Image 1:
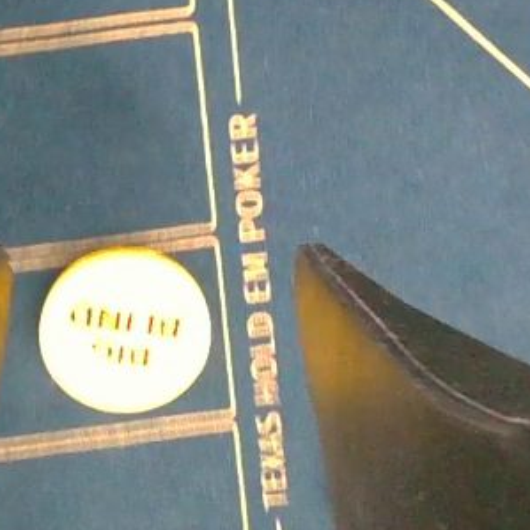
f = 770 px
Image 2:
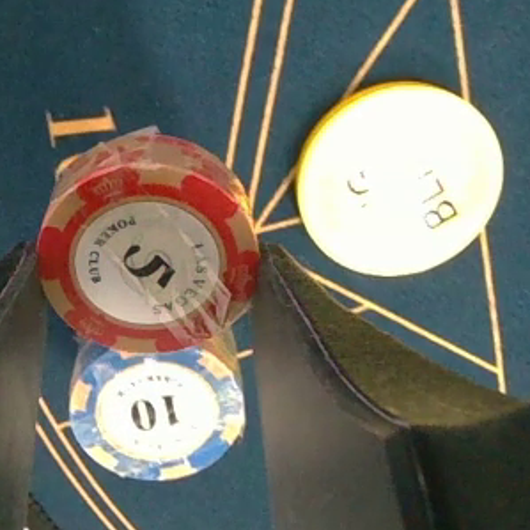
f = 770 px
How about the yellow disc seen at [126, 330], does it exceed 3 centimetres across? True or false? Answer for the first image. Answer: True
